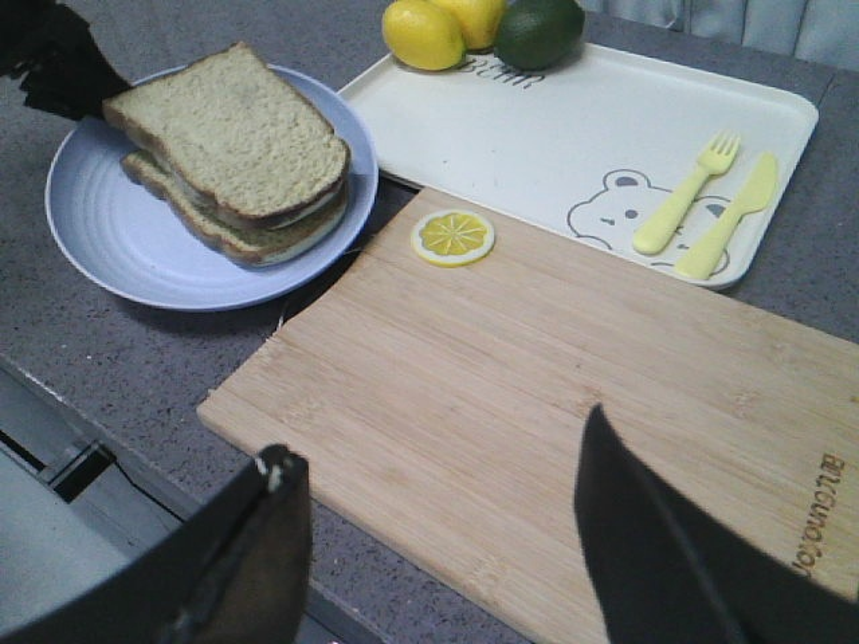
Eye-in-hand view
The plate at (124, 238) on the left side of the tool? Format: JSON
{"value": true}
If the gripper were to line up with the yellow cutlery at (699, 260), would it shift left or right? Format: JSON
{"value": "right"}
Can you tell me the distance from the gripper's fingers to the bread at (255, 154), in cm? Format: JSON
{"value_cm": 37.6}
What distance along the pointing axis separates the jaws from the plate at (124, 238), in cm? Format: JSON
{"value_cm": 37.1}
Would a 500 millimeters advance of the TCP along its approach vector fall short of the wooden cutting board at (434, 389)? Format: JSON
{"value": false}
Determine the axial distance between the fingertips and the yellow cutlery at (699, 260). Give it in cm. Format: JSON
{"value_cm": 33.5}
